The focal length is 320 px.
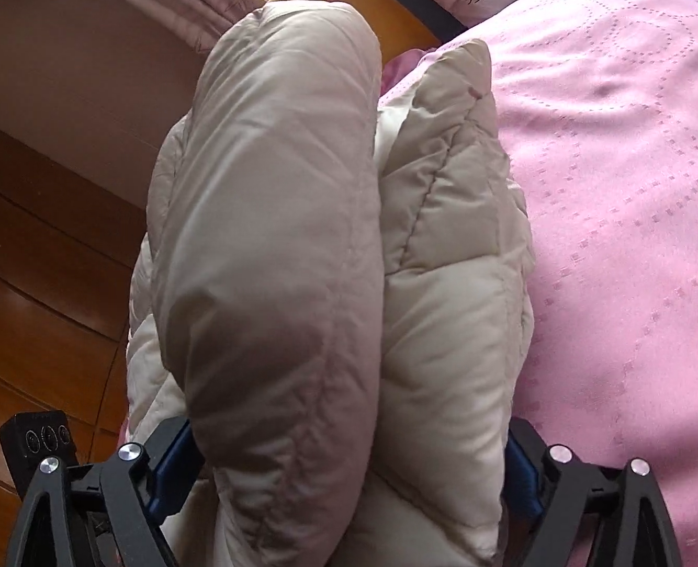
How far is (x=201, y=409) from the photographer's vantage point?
0.200ft

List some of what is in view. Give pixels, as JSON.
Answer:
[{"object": "pink bedspread", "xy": [630, 213]}, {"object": "jacket", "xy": [321, 292]}]

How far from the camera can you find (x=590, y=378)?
88 mm

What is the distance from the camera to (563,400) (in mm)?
92

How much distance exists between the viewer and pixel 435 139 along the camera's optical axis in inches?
3.42

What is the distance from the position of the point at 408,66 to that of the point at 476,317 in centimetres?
82.3

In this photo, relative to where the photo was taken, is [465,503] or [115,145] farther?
[115,145]

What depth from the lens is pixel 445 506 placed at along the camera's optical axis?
62 millimetres

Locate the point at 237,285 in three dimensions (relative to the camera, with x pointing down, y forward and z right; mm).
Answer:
(0, 55, -20)

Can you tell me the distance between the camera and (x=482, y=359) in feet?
0.23

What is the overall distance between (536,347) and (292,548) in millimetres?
112

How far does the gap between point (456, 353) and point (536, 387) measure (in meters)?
0.06

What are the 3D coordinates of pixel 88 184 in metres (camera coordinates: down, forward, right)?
(-0.567, 1.271, -1.417)

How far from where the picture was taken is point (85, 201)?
4.023 ft

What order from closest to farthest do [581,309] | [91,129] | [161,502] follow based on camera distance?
[161,502] < [581,309] < [91,129]

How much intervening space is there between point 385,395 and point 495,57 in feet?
0.98

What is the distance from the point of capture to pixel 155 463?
6.7cm

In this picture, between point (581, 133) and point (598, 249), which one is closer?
point (598, 249)
